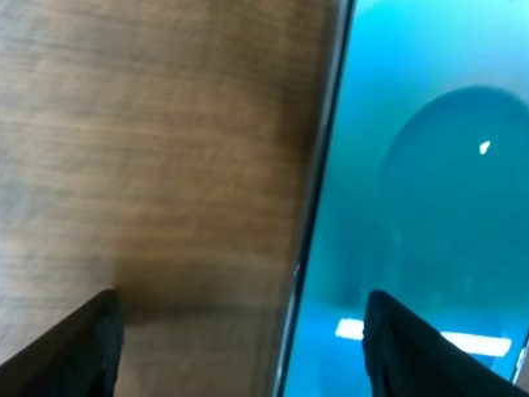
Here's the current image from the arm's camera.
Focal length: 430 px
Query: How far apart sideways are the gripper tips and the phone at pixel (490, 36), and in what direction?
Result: 5.1 cm right
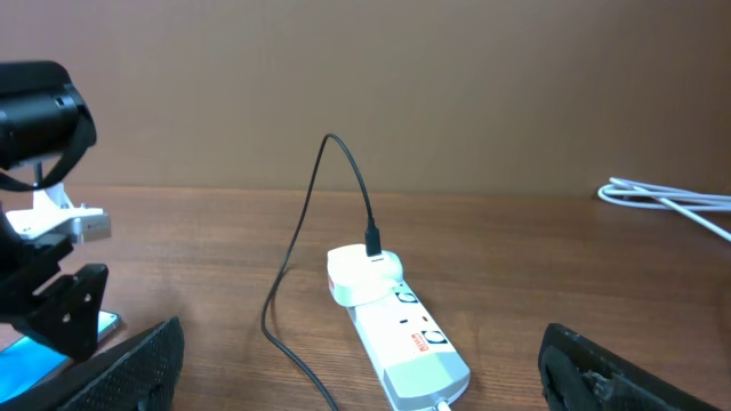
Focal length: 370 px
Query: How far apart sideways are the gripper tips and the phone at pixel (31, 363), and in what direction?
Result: 28.6 cm left
